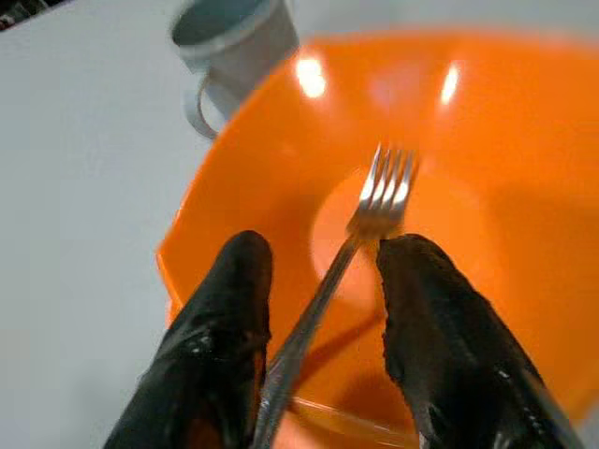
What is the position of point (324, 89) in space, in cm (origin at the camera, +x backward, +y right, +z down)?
(-20.4, 1.5, -7.2)

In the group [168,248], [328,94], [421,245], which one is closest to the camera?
[421,245]

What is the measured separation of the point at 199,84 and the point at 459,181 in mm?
151

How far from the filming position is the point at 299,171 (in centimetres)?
21.2

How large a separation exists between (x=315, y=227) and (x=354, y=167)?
0.133 feet

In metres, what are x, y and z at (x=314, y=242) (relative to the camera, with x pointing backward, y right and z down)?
(-0.205, 0.009, 0.011)

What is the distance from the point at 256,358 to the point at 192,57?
200 mm

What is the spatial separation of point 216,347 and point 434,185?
0.165 metres

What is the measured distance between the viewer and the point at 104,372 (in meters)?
0.225

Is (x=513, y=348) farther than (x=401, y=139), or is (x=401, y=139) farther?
(x=401, y=139)

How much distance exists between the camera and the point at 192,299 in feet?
0.238

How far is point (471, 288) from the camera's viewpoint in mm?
72

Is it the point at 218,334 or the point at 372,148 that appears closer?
the point at 218,334

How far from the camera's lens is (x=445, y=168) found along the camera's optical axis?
19.7cm

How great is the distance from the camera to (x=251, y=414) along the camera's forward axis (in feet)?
0.223

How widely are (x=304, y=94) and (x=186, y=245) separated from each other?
0.335ft

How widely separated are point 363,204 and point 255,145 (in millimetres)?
66

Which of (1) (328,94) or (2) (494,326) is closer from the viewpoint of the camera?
(2) (494,326)

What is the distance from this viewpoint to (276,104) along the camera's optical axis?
0.204 meters

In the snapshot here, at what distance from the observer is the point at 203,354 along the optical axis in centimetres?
6.1

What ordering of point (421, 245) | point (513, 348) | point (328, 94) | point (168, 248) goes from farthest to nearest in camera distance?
point (328, 94) → point (168, 248) → point (421, 245) → point (513, 348)

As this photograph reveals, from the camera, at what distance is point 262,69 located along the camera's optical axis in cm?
22.0

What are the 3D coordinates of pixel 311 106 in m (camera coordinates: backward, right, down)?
(-0.207, 0.008, -0.063)
